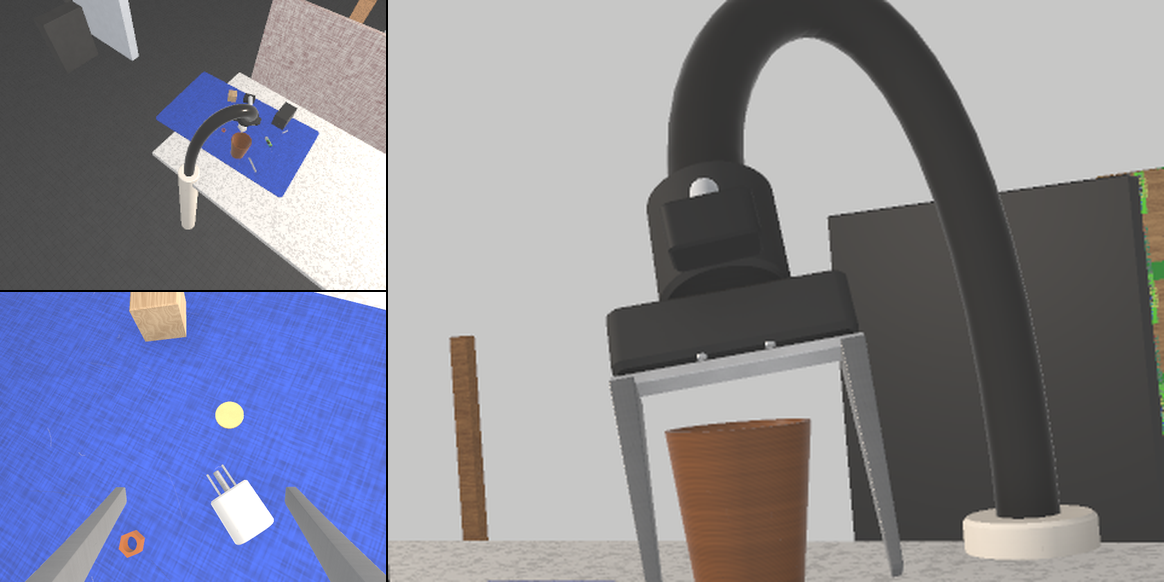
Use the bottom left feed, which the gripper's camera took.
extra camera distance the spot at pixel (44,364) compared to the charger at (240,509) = 4 inches
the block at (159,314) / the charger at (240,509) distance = 7 inches
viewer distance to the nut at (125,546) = 7 inches
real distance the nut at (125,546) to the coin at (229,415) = 5 inches
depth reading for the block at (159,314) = 8 inches
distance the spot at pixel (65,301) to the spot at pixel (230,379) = 8 inches
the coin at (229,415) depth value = 8 inches
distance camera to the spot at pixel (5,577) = 7 inches
